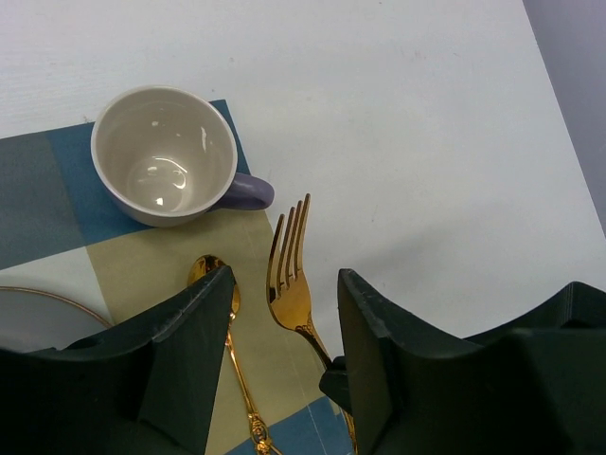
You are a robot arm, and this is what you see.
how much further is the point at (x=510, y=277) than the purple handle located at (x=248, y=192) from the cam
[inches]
Roughly 8.2 inches.

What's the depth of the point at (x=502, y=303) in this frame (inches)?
Roughly 17.5 inches.

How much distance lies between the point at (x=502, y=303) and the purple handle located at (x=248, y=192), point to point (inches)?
Roughly 14.2 inches.

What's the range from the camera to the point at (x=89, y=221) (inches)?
Roughly 11.0 inches.

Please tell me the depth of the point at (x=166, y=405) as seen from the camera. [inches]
Roughly 3.0 inches.

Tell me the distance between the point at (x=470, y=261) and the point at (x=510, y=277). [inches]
Roughly 2.8 inches.

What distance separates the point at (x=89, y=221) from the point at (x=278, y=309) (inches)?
Roughly 7.6 inches.

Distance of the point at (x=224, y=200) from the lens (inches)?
Roughly 10.7 inches.

